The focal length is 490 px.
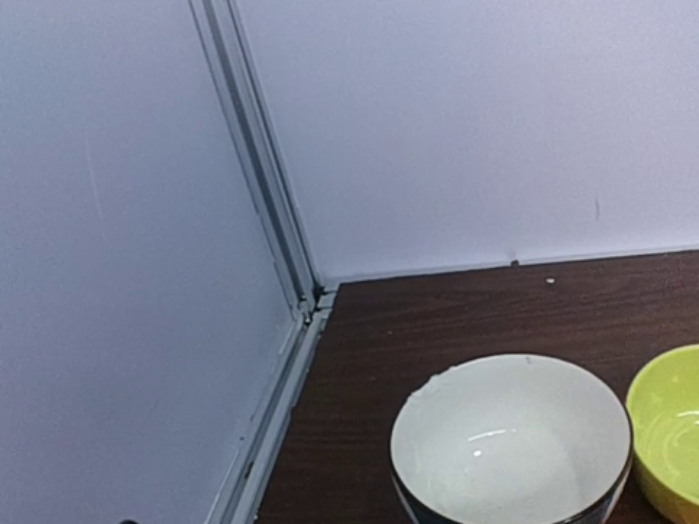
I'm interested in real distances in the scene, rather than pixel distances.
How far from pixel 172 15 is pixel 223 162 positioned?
138 millimetres

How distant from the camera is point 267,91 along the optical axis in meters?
0.449

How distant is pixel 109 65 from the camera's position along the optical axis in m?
0.277

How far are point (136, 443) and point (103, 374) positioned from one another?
4.9 centimetres

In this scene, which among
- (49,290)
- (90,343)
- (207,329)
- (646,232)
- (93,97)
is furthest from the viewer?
(646,232)

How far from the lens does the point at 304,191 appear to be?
49.1cm

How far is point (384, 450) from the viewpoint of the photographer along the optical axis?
290 millimetres

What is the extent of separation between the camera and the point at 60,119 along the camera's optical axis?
0.768 ft

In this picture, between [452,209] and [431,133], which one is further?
[452,209]

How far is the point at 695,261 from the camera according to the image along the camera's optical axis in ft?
1.255

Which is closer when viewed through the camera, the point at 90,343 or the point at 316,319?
the point at 90,343

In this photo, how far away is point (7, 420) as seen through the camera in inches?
6.93

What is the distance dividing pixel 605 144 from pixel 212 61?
0.368m

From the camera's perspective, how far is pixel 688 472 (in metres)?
0.203

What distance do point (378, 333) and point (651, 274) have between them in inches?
10.03

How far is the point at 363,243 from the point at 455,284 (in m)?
0.110

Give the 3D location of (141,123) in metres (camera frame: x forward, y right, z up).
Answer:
(0.307, -0.143, 0.097)

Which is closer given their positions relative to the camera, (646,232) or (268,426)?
(268,426)

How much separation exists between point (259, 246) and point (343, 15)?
231 millimetres

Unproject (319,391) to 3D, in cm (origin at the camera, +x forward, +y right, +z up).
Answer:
(35.7, -2.3, -9.7)

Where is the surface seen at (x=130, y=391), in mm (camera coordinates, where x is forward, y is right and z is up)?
(264, -131, -75)

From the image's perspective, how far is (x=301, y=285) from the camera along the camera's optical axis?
0.516m

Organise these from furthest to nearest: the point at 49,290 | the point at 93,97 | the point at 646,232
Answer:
the point at 646,232, the point at 93,97, the point at 49,290
